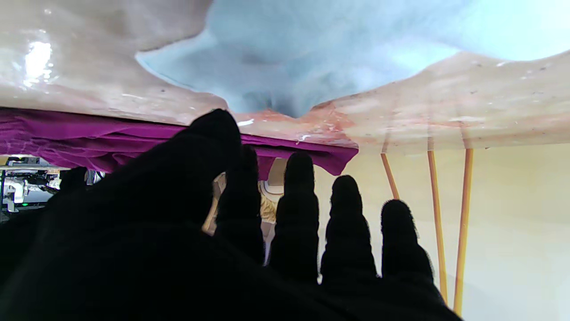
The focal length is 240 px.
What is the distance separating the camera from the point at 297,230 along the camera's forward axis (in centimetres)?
12.0

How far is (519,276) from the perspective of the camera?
39.6 cm

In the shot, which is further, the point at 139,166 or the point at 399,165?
the point at 399,165

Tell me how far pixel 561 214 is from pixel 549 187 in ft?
0.141

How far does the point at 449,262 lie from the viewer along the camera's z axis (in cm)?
46.2

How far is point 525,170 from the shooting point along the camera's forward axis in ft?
1.263

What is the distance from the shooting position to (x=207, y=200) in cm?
7.0

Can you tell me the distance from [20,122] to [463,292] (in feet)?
2.118

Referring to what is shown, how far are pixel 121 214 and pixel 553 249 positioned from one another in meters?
0.564

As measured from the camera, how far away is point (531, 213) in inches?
15.12

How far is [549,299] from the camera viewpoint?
372mm

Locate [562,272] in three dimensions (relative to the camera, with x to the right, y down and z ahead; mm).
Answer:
(422, 178, 362)

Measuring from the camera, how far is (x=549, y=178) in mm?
367

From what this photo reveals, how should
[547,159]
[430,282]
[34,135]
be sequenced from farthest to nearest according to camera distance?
[547,159], [34,135], [430,282]

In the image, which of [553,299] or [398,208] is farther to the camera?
[553,299]

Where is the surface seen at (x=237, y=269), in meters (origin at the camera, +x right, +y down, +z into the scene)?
(-0.011, 0.025, 0.054)

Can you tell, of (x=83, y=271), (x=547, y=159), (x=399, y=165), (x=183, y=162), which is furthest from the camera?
(x=399, y=165)

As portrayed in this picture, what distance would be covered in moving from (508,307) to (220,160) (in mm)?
574

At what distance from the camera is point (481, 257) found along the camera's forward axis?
430 mm

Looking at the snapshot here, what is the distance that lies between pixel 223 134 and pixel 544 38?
0.103 meters

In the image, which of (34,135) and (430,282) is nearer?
(430,282)

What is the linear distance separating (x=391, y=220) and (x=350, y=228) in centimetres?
2.6

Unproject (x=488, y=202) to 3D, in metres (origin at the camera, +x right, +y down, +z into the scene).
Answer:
(0.352, 0.080, 0.422)
